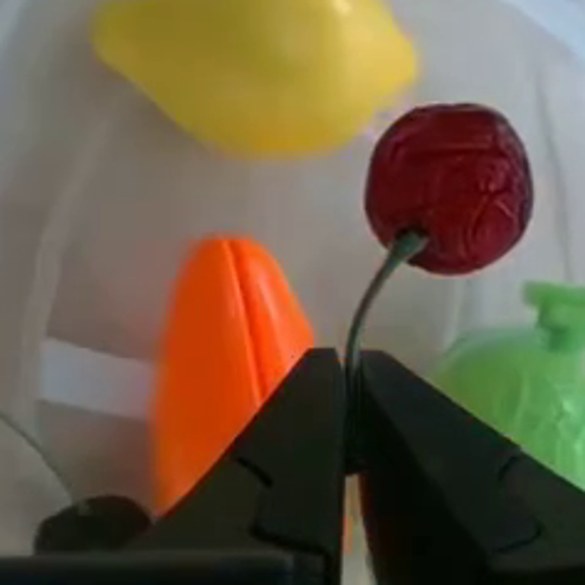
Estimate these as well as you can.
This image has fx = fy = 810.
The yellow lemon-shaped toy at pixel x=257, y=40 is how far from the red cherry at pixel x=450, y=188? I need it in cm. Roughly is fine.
Around 5 cm
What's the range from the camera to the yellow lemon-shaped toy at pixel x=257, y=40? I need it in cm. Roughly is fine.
Around 14 cm
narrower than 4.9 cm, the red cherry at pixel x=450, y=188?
Yes
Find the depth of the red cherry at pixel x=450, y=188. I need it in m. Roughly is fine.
Around 0.11 m
